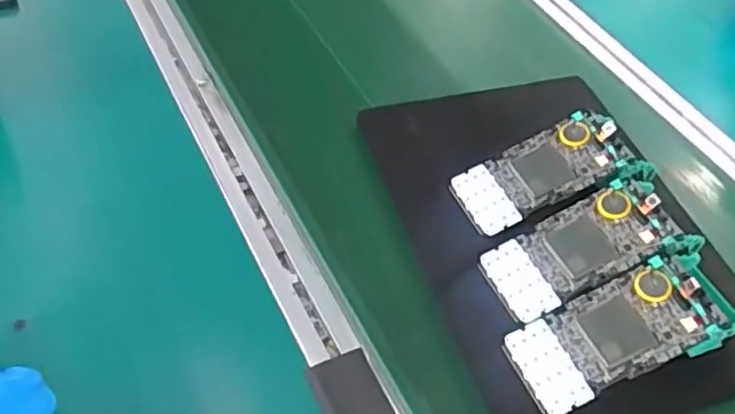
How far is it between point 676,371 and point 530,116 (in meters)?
0.25

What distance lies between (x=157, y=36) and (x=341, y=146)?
25.1 cm

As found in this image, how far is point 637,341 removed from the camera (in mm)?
462

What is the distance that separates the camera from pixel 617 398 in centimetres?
45.6

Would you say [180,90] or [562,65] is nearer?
[180,90]

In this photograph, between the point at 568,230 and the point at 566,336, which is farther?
the point at 568,230

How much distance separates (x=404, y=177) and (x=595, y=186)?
0.16m

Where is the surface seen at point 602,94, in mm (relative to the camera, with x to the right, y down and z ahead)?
(253, -121, 711)

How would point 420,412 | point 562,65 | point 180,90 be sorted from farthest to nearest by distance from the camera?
1. point 562,65
2. point 180,90
3. point 420,412

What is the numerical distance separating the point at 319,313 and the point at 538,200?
20.6cm

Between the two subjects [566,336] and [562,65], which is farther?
[562,65]

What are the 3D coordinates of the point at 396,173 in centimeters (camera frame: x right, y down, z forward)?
(2.6, -3.1, 59.8)

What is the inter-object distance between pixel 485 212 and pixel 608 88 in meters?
0.26

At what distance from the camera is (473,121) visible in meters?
0.61

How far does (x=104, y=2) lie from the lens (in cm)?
74.6

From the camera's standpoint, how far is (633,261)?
1.637 feet

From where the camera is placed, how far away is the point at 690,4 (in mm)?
871

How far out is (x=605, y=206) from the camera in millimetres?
527

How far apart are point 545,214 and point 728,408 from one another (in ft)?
0.63

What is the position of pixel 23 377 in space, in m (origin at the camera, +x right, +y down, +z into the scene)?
(-0.204, 0.102, 0.393)

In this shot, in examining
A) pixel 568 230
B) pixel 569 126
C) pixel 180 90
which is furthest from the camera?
pixel 180 90

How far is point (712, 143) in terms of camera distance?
2.224 feet

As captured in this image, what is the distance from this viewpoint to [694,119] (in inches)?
27.24
